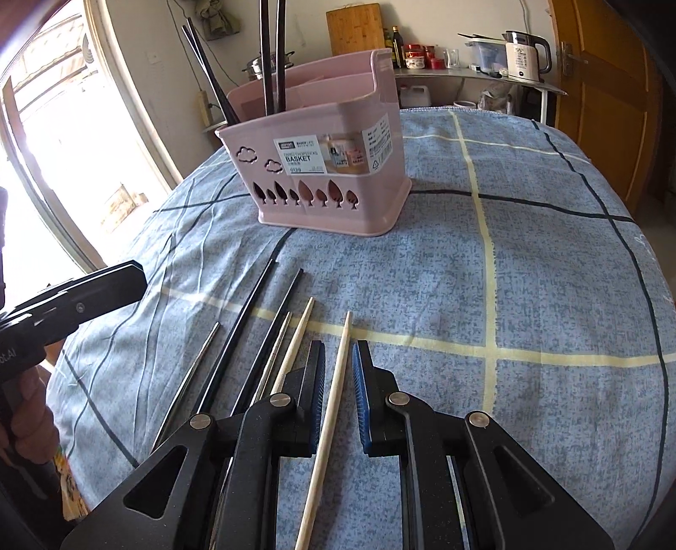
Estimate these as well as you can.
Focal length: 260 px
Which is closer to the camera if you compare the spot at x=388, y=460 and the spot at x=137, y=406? Closer: the spot at x=388, y=460
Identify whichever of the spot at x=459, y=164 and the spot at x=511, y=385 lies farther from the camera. the spot at x=459, y=164
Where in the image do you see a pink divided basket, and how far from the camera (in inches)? x=338, y=178, 6.9 inches
